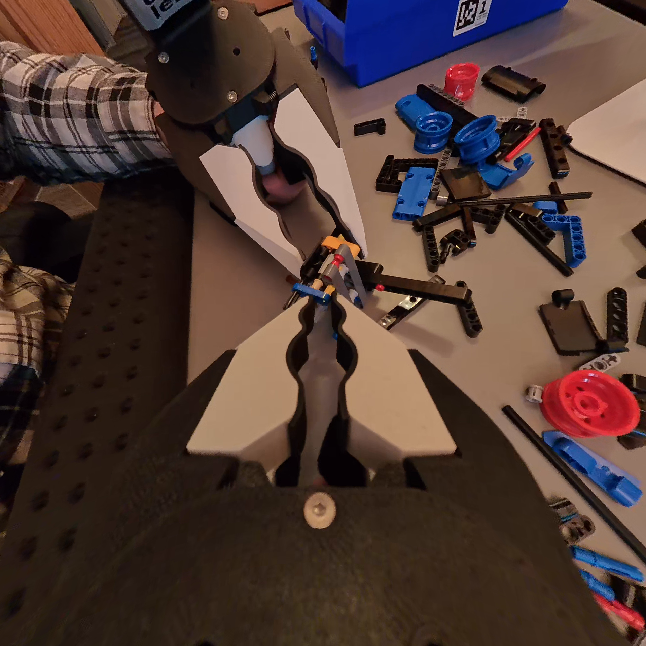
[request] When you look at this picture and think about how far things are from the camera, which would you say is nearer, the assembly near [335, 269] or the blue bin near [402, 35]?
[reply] the assembly
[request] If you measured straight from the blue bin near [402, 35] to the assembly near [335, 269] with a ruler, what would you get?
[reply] 0.325 meters
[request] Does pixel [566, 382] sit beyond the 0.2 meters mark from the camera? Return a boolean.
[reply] false
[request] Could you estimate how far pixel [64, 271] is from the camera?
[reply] 0.442 meters
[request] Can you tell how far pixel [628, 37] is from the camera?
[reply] 0.279 meters
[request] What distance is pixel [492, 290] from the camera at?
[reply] 0.185 meters
